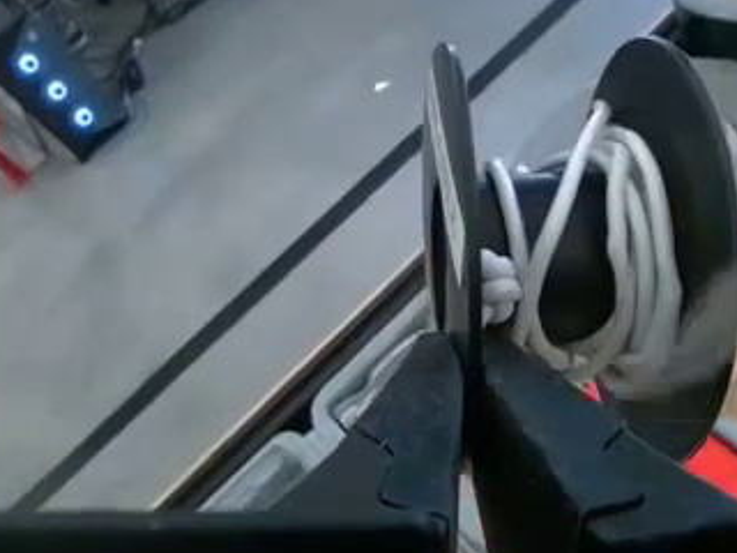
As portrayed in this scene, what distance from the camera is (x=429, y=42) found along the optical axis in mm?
2198

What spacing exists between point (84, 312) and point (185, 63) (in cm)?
117.7

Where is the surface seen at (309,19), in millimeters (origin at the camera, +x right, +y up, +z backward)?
(-207, 911, -2612)

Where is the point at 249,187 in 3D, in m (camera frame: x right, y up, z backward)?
(-0.335, 0.253, -2.114)

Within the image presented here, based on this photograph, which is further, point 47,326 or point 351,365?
point 47,326

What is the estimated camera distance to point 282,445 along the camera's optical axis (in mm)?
380

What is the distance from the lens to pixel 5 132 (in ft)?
8.946

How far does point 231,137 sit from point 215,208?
0.319 meters

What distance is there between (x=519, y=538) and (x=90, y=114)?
8.796 feet

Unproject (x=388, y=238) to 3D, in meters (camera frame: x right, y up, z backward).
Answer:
(0.046, 0.090, -1.740)

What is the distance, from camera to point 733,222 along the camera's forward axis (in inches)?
4.49

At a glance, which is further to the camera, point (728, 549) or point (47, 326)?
point (47, 326)

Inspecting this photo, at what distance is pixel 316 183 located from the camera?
199.6cm

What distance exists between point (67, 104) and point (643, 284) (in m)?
2.612

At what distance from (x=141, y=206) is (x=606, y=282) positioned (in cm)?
232.0

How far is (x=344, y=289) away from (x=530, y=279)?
1588mm

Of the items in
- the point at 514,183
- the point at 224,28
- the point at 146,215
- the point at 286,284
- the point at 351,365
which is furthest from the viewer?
the point at 224,28

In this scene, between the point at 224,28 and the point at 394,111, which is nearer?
the point at 394,111

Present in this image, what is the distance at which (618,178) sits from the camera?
0.412 ft

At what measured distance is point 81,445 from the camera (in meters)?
1.755

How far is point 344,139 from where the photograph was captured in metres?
2.068

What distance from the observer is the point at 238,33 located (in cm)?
279.3

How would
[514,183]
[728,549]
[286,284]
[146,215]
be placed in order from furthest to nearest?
1. [146,215]
2. [286,284]
3. [514,183]
4. [728,549]
